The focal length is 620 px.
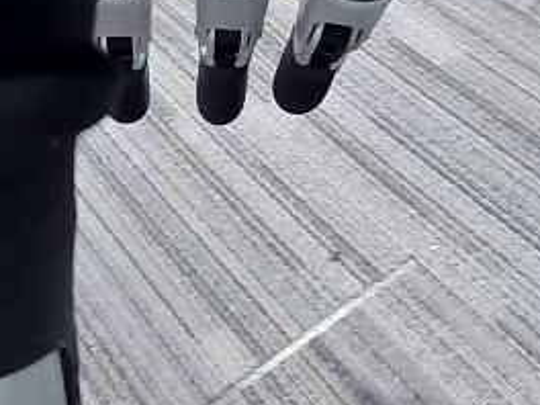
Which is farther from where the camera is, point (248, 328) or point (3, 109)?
point (248, 328)

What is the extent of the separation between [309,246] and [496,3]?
36.0 centimetres

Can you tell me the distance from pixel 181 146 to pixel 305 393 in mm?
300

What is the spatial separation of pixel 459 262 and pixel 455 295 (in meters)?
0.03

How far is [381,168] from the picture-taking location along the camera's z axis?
2.160ft

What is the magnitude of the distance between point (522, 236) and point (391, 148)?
0.14 metres

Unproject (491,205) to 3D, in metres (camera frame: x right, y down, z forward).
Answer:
(0.195, 0.005, 0.629)

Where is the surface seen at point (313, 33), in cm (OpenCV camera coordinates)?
(1.0, -4.2, 16.5)

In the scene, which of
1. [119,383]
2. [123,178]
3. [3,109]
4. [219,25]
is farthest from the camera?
[123,178]

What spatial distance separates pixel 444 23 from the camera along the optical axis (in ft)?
2.49

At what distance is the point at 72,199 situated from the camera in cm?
6.6

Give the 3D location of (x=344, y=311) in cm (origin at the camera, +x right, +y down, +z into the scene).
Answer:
(6.4, 9.8, 57.7)

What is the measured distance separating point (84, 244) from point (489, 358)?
382 millimetres

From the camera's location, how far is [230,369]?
1.793 ft

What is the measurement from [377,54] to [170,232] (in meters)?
0.31

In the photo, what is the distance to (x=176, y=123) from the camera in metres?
0.71

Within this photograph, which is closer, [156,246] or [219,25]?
[219,25]

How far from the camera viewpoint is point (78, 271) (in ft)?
1.99

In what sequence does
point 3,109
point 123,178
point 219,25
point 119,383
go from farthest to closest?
point 123,178 → point 119,383 → point 219,25 → point 3,109

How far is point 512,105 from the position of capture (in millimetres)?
692

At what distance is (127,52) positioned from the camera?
15.3cm

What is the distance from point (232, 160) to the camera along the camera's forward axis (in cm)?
67.4

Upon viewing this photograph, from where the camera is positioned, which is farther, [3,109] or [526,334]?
[526,334]
